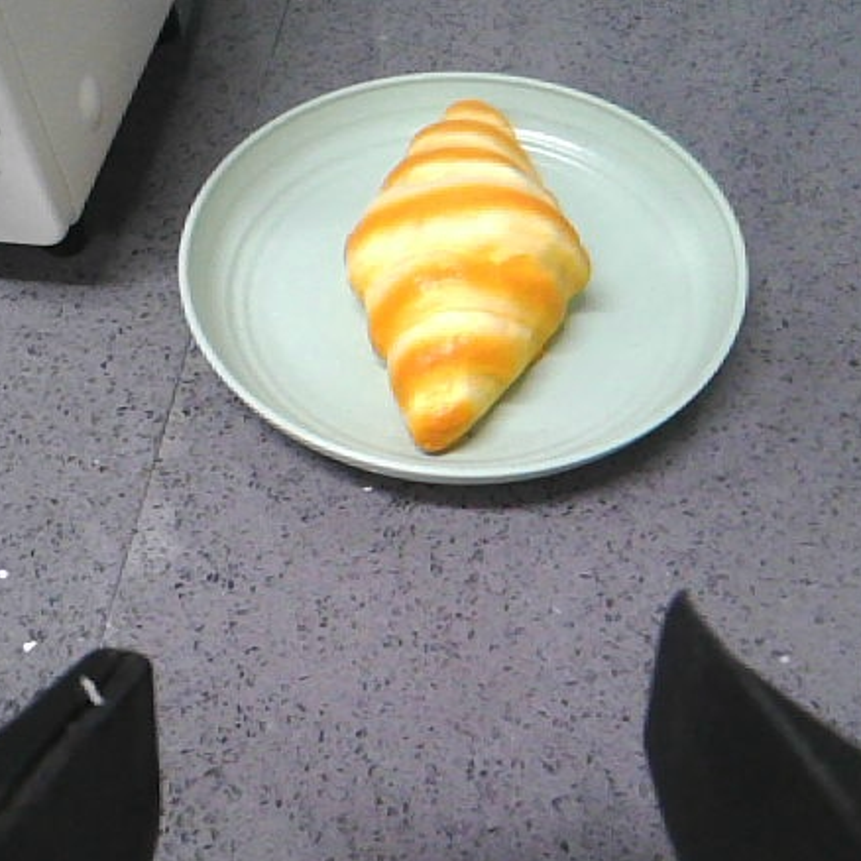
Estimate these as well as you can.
(1) What horizontal direction, left or right, takes the bread to the plate at (276,321) in this picture?
Solution: Left.
(2) Would the bread be narrow enough for fingers opened to 3.4 centimetres?
Solution: No.
